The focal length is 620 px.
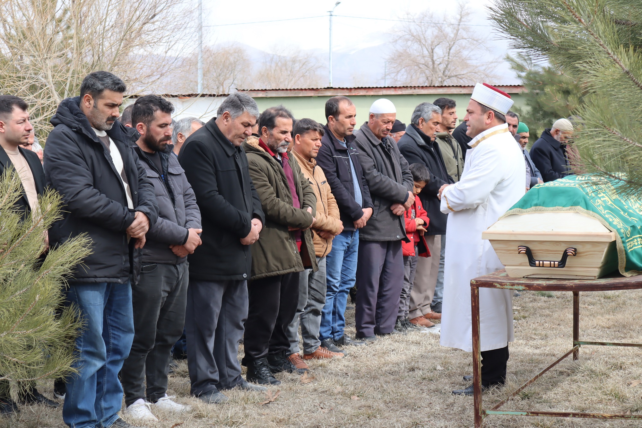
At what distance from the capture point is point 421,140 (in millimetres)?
6793

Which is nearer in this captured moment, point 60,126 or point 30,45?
point 60,126

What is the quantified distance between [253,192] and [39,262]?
1.76m

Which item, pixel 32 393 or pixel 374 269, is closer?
pixel 32 393

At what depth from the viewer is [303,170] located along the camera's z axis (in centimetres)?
532

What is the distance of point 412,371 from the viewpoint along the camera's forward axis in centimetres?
492

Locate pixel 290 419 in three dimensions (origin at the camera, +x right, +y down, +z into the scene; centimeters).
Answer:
(-19, 127, 386)

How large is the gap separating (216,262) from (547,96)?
11.0 metres

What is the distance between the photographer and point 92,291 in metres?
3.21

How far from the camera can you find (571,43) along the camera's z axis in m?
2.82

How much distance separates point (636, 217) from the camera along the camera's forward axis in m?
3.55

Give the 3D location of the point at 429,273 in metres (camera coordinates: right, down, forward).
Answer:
(1.22, 0.67, 6.93)

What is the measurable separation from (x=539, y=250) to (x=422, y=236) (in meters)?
3.29

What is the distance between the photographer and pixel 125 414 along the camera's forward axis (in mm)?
3668

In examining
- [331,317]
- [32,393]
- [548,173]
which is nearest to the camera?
[32,393]

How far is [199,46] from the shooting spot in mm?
20078

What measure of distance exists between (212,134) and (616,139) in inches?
102

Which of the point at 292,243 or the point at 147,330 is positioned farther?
the point at 292,243

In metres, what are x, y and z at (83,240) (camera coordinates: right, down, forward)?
(-1.15, 0.13, 3.00)

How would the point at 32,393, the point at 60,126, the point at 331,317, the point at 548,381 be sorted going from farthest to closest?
the point at 331,317 > the point at 548,381 > the point at 32,393 > the point at 60,126

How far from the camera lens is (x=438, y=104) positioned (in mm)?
7145

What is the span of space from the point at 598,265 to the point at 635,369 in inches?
79.4

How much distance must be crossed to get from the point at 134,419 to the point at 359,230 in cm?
292
